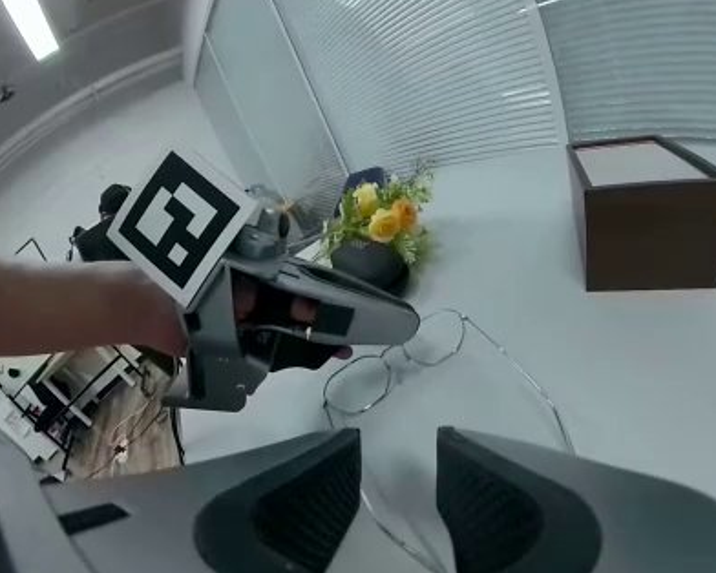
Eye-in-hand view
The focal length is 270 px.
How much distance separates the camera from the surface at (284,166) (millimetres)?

2050

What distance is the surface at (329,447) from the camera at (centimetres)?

8.6

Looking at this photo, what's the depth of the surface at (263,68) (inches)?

57.9

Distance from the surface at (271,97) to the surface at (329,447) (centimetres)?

206.7

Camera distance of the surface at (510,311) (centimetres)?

23.1

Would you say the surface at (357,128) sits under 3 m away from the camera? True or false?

true

